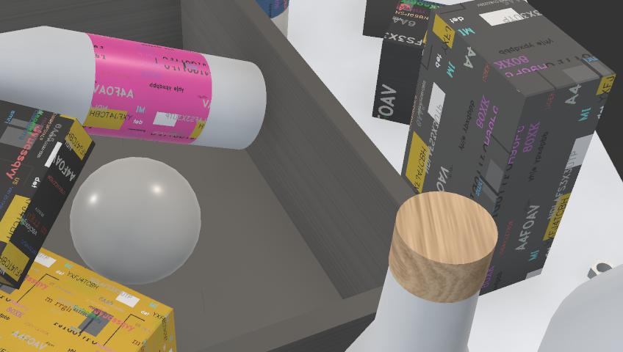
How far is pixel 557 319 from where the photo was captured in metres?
0.21

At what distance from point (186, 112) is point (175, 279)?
106 millimetres

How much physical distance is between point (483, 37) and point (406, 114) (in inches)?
7.79

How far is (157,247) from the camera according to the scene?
0.40 meters

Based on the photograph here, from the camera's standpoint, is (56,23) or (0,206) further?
(56,23)

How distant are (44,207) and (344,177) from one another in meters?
0.16

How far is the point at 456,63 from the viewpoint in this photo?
0.46 metres

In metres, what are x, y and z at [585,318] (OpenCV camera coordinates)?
(0.067, 0.035, 0.197)

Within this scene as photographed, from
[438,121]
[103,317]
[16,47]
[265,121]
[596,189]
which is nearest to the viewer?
[103,317]

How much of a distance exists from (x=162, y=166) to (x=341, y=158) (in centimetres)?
10.1

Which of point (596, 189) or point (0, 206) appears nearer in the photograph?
point (0, 206)

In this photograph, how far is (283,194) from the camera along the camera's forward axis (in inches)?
22.00

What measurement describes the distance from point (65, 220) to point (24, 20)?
0.17m

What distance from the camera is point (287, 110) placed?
0.51 m

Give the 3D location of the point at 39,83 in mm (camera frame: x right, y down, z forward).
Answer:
(-150, -51, 447)

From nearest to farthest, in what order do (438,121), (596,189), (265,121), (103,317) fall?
1. (103,317)
2. (438,121)
3. (265,121)
4. (596,189)

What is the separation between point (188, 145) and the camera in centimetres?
61.1

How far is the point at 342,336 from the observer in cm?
35.5

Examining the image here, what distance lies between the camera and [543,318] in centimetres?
51.2

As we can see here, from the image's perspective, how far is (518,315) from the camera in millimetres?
512

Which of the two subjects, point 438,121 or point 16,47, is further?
point 438,121

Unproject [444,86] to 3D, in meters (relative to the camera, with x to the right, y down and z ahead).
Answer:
(0.078, -0.053, 0.478)

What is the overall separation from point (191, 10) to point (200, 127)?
17.2cm
